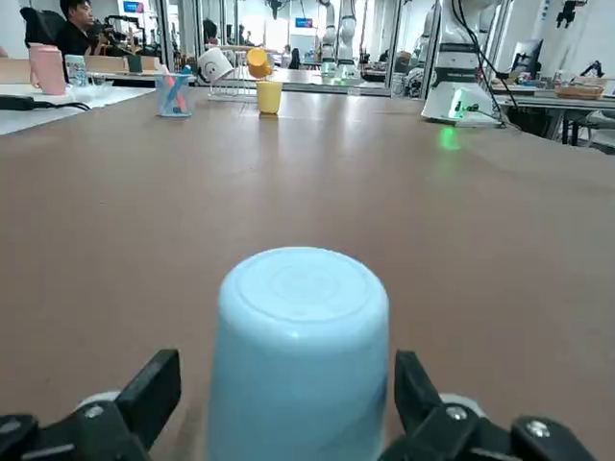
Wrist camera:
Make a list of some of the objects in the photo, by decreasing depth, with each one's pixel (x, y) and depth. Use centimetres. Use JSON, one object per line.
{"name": "yellow cup", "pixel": [258, 66], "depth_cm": 123.3}
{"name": "white mug", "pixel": [212, 65], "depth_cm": 122.0}
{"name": "pink pitcher", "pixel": [47, 74], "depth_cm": 118.1}
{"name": "yellow cup", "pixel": [269, 93], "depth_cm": 103.3}
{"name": "light blue cup", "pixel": [173, 90], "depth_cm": 90.7}
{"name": "light blue cup", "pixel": [300, 368], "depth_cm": 10.9}

